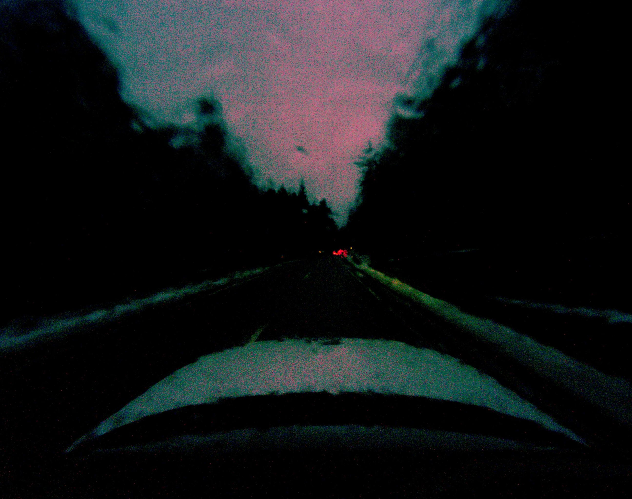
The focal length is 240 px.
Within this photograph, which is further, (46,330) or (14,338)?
(46,330)

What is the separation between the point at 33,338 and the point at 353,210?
6325 cm

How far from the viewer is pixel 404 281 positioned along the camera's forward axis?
9.23 metres

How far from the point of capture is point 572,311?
294cm

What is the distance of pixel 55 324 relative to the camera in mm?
5770

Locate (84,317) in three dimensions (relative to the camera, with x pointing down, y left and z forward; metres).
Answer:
(1.92, 6.64, 6.64)

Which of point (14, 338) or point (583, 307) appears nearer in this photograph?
point (583, 307)

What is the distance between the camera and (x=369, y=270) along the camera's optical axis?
620 inches

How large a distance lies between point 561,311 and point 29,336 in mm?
9602

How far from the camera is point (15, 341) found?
471 cm

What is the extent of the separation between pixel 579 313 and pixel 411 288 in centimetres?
529

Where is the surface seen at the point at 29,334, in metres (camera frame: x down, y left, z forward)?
(1.88, 6.38, 5.19)

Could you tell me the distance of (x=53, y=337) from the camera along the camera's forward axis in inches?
183

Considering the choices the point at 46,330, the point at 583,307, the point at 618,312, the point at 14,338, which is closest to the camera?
the point at 618,312

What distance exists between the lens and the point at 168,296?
8981 mm

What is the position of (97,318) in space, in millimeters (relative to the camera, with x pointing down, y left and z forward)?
(1818, 5848, 6202)

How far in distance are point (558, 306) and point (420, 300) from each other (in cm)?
337

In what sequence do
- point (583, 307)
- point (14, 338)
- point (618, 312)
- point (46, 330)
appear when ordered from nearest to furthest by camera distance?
point (618, 312), point (583, 307), point (14, 338), point (46, 330)

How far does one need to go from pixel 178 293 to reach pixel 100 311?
3505 millimetres

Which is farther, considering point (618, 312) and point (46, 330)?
point (46, 330)

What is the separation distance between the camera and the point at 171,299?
8.18 metres

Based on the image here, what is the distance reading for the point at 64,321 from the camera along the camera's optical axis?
20.2ft

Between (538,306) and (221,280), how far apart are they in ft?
47.4
